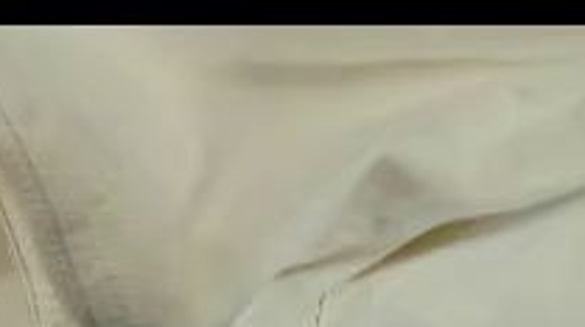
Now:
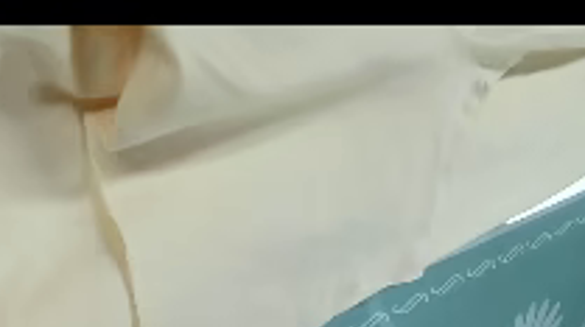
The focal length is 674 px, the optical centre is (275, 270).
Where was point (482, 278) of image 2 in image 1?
out of view
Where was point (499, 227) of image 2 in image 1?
out of view
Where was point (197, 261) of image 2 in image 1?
[321, 281]
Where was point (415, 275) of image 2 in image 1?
out of view
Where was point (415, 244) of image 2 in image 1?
out of view
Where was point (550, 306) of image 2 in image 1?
out of view
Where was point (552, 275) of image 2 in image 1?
out of view
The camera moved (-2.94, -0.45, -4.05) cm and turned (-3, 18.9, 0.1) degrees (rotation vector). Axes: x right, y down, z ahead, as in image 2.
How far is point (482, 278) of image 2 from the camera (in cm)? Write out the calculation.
Match in image 1: out of view, so can't triangulate
Depth ≈ 42.5 cm
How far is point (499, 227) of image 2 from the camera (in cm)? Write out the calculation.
Match in image 1: out of view, so can't triangulate
Depth ≈ 41.6 cm
